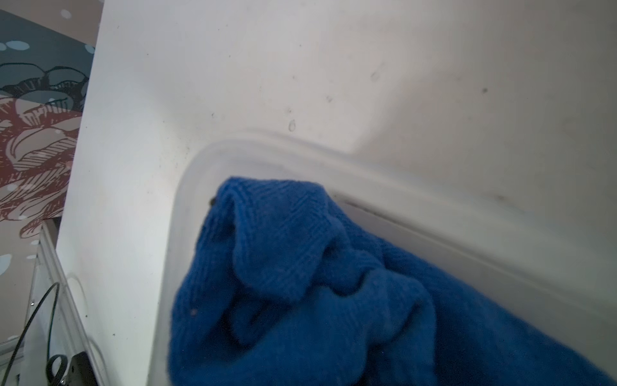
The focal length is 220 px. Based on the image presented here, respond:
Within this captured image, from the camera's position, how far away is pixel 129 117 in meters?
0.203

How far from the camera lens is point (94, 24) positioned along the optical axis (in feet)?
0.847

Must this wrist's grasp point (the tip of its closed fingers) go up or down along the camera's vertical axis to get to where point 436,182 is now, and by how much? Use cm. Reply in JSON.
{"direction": "up", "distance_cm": 5.4}

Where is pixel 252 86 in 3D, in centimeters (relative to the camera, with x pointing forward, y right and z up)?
(12.6, -3.2, 5.7)

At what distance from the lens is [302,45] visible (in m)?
0.110

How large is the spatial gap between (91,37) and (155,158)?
21.8 centimetres

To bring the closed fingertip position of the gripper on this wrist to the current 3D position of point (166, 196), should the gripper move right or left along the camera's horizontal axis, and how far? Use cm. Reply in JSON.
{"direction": "left", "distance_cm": 11.5}

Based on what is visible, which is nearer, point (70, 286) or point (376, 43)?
point (376, 43)

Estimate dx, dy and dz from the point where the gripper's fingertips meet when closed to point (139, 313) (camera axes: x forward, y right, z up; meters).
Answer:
(0.104, -0.156, -0.054)

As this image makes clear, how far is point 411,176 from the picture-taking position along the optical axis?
3.42 inches

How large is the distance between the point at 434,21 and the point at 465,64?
0.020 m

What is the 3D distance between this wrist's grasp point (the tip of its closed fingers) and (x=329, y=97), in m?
0.093

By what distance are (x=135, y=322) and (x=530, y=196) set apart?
0.292m

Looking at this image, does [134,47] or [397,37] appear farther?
[134,47]

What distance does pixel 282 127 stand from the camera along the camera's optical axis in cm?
11.6

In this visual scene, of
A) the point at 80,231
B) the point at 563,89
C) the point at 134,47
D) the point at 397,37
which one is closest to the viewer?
the point at 563,89

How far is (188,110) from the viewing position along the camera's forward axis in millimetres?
157

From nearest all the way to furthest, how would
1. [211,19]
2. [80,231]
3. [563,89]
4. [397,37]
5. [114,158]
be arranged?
[563,89] → [397,37] → [211,19] → [114,158] → [80,231]

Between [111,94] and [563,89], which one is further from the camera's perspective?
[111,94]

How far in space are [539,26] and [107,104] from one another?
1.068 ft

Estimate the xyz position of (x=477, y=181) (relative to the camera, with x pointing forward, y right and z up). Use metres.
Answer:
(0.077, 0.060, 0.003)

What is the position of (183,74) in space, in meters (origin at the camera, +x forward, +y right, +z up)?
(0.158, -0.091, 0.079)

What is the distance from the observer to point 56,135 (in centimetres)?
30.0

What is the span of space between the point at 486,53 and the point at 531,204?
5.0 cm

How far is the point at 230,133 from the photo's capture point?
135 mm

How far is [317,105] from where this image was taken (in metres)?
0.106

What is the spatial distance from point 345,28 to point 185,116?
0.407 ft
